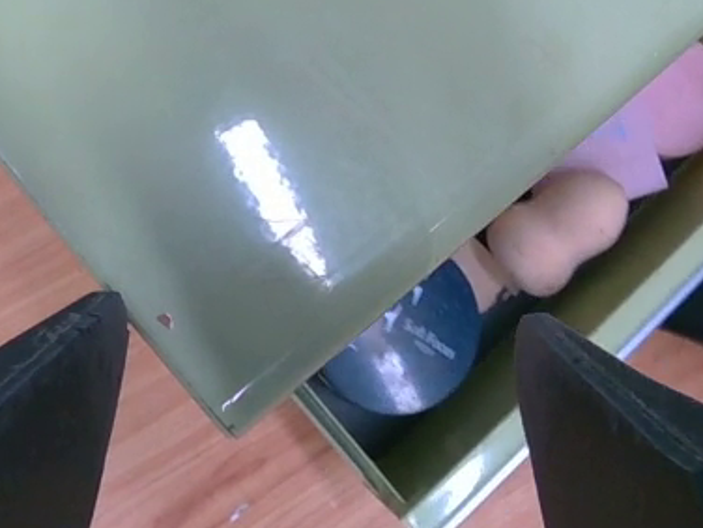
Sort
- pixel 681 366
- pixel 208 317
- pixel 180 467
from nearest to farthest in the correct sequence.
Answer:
pixel 208 317
pixel 180 467
pixel 681 366

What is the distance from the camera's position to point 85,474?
0.124 m

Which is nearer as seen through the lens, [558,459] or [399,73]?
[558,459]

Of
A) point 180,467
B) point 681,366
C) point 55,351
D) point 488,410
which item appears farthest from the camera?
point 681,366

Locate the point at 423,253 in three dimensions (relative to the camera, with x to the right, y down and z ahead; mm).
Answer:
(14, -2, 164)

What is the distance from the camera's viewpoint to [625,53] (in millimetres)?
175

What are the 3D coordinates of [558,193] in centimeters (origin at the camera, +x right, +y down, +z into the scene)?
(7.8, -2.7, 30.6)

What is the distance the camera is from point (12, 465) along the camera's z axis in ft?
0.314

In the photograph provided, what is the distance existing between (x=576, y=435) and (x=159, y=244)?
79mm

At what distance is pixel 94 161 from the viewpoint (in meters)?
0.143

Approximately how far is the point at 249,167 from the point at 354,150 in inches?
0.83

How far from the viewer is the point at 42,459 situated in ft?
0.345

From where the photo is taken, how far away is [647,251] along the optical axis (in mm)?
317

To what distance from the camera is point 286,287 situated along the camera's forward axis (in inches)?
6.11

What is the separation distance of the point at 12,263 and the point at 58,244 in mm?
19

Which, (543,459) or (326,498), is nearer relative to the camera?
(543,459)

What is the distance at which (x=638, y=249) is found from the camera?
32.3 cm

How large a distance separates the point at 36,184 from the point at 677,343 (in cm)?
31.5

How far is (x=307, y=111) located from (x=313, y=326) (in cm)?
4.2

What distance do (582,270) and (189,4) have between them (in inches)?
9.37

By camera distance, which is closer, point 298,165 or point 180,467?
point 298,165

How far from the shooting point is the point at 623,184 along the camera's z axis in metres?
0.318

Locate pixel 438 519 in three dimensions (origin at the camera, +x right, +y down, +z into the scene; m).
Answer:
(0.028, 0.083, 0.271)
